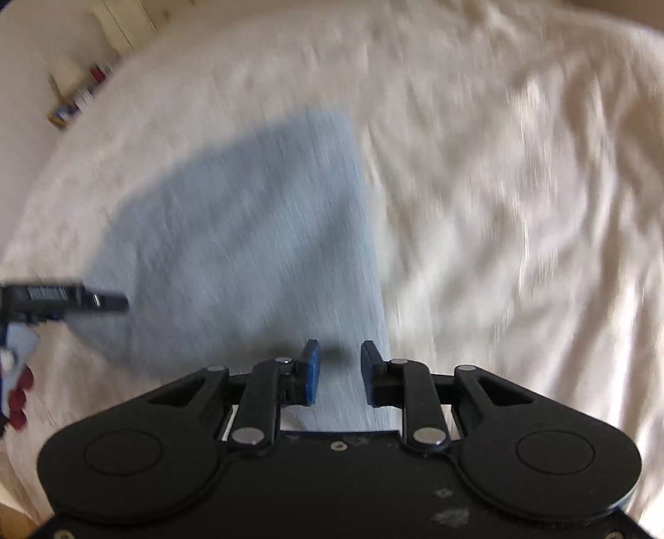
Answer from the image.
> Camera-to-pants at <249, 232> range?
21.9 cm
> What depth would a depth sensor at the camera report for point <356, 406>?
13.5 cm
> How much distance separates the camera from point <113, 424>?
5.0 cm
> How far off is point <382, 30> from point <416, 90>?
21.1 cm
> Which has the larger depth value, point <416, 90> or point <354, 24>?
point <354, 24>
